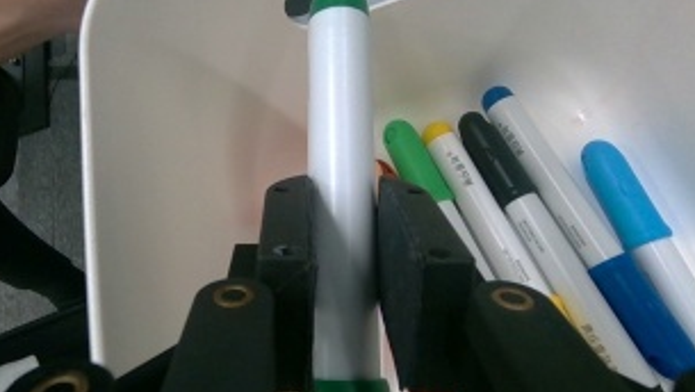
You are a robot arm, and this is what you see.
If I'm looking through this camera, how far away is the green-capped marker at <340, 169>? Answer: around 10.7cm
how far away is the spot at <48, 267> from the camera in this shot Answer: around 44.1cm
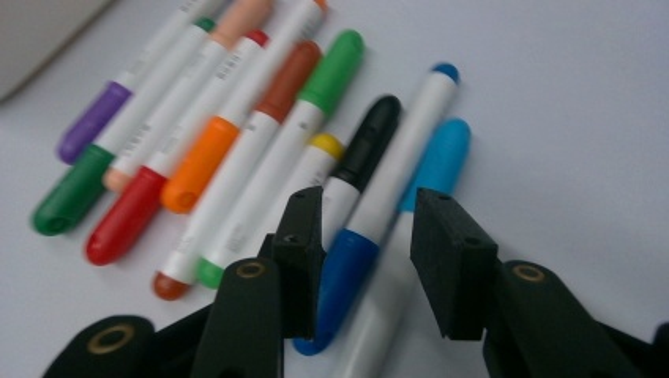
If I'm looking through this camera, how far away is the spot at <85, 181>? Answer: around 16.3cm
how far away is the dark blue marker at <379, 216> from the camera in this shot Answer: around 13.7cm
